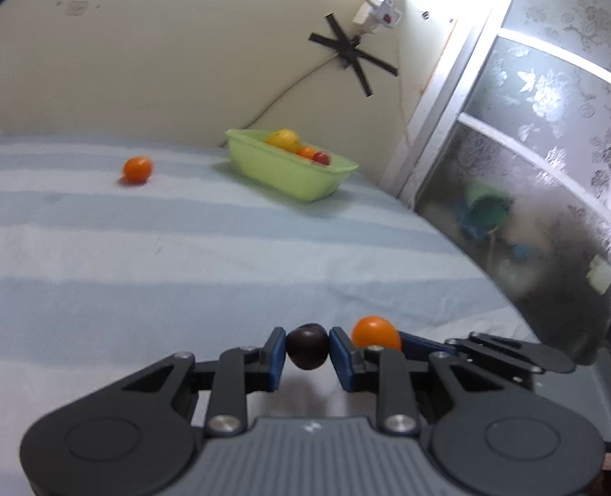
closer: the striped bed seen at x=185, y=251 or the dark plum seen at x=306, y=347: the dark plum
farther target (pixel x=70, y=337, pixel x=376, y=30): pixel x=376, y=30
Euclidean distance the dark plum seen at x=306, y=347 to the striped bed seen at x=185, y=251: 5.1 inches
pixel x=520, y=160 / pixel x=180, y=101 distance: 25.9 inches
depth at pixel x=520, y=160: 19.1 inches
